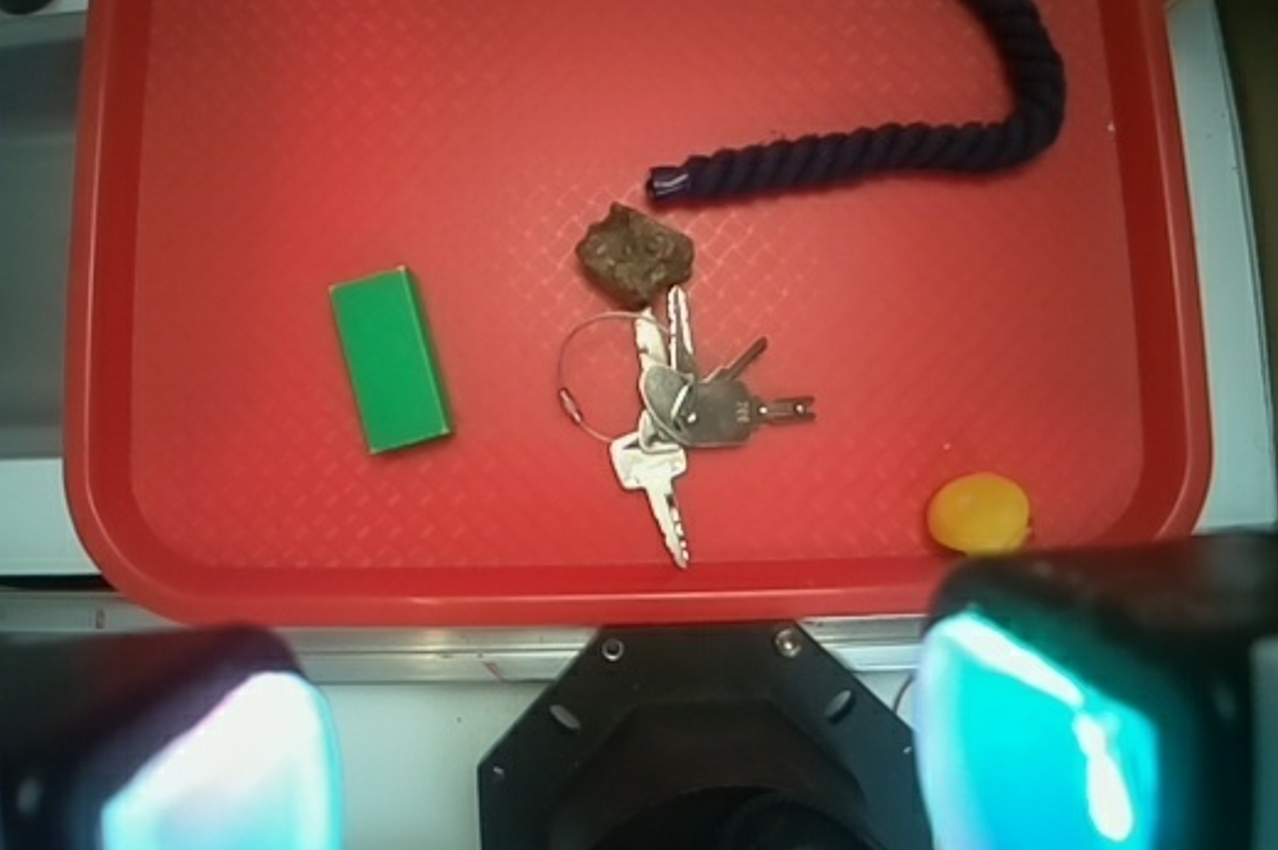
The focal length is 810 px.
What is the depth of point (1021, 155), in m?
0.305
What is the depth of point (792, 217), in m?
0.311
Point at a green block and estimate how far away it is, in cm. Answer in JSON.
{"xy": [389, 359], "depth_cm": 29.7}
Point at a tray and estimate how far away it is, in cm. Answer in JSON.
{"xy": [259, 62], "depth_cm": 31.3}
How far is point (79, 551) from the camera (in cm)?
30.4
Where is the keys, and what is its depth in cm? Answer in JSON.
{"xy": [684, 411], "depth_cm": 30.0}
